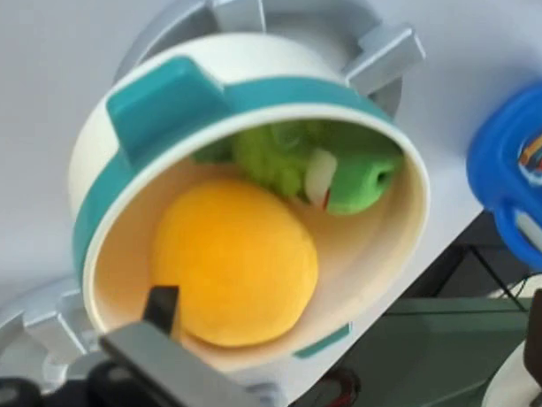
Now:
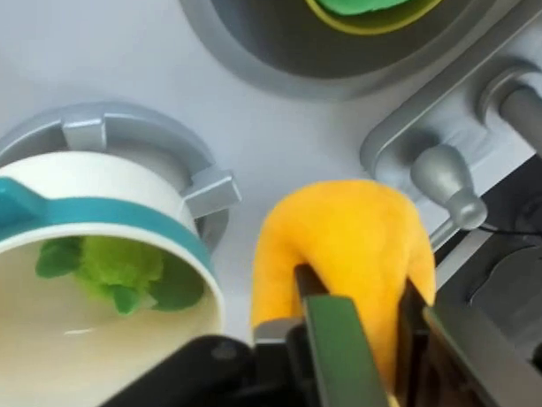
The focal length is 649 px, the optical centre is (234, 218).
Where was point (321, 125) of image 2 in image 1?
out of view
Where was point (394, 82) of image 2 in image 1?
out of view
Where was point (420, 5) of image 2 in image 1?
out of view
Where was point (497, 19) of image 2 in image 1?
out of view
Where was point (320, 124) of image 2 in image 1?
out of view
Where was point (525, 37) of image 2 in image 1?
out of view
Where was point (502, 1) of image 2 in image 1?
out of view
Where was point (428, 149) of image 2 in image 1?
out of view
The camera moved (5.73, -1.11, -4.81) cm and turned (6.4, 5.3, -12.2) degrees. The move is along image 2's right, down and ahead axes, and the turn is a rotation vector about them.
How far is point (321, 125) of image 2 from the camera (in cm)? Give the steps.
In image 1: out of view, so can't triangulate
Depth by eye ≈ 33.4 cm
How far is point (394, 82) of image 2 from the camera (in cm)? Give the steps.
In image 1: out of view, so can't triangulate
Depth by eye ≈ 32.7 cm
